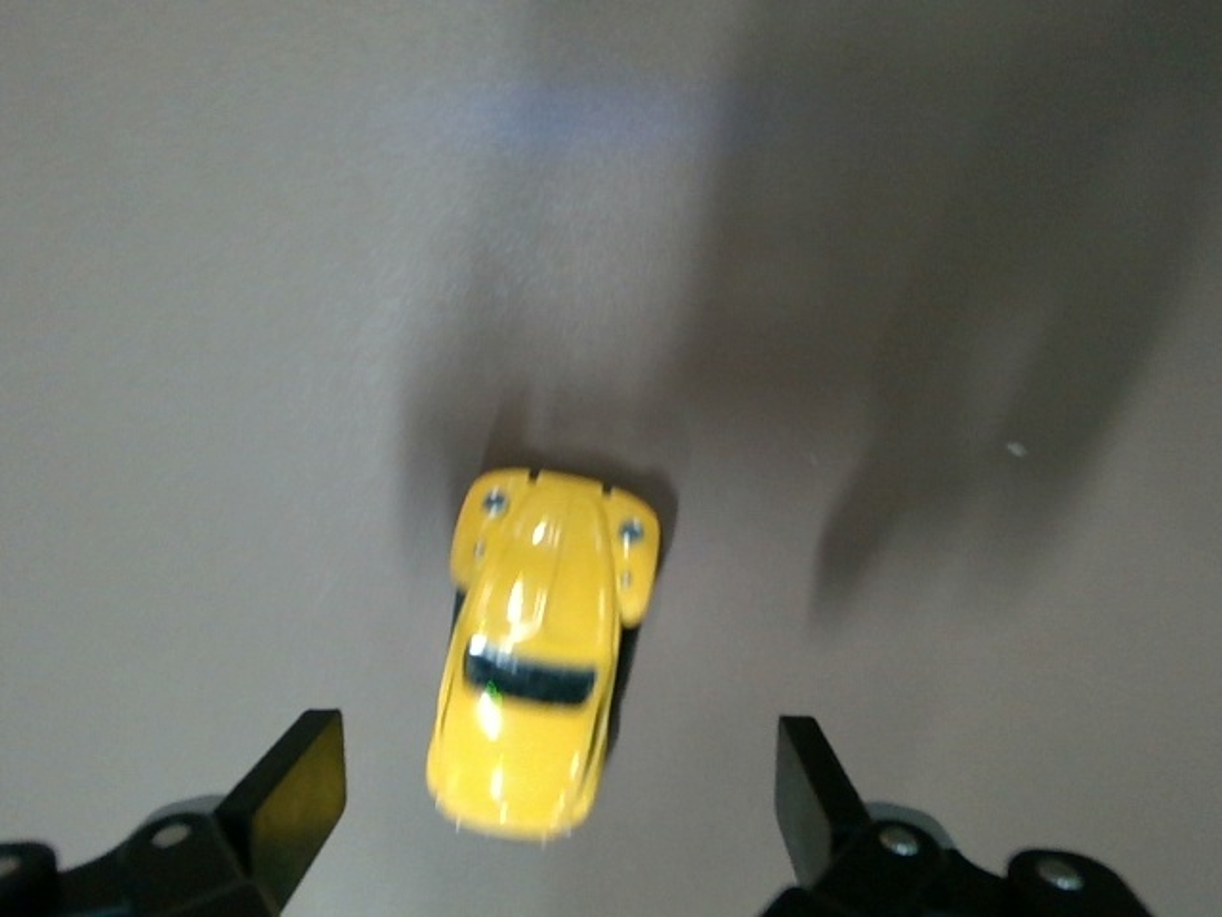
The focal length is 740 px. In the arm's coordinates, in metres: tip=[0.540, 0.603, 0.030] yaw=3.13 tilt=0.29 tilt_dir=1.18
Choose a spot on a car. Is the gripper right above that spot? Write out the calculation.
Car: at (531, 650)
Spot straight below the gripper: (567, 730)
Gap right in the picture ≈ -0.007 m
Gap up in the picture ≈ 0.020 m
Picture right, in the arm's axes = (cos(yaw), sin(yaw)) = (cos(3.13), sin(3.13)) = (-1.000, 0.012)
Picture up, in the arm's axes = (-sin(yaw), cos(yaw)) = (-0.012, -1.000)
Move = gap right × picture right + gap up × picture up = -0.007 × (-1.000, 0.012) + 0.020 × (-0.012, -1.000) = (0.007, -0.020) m
New position = tip + move = (0.540, 0.603) + (0.007, -0.020) = (0.547, 0.583) m
Distance to move = √(0.007² + (-0.020)²) = 0.021 m
Lined up (within 0.02 m)? 0.021 ≥ 0.02, so no
